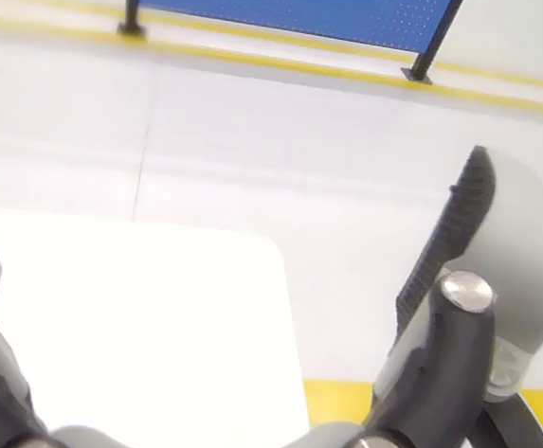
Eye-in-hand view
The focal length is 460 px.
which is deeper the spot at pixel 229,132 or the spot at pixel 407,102 the spot at pixel 407,102
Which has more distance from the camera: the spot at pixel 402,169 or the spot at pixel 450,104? the spot at pixel 450,104
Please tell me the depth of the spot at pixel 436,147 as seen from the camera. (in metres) 1.88 m
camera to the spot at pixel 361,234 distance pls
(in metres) 1.47 m
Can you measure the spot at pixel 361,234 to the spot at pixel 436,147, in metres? 0.66 m
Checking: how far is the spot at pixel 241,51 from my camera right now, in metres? 2.02 m
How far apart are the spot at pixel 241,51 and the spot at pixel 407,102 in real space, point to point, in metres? 0.78 m
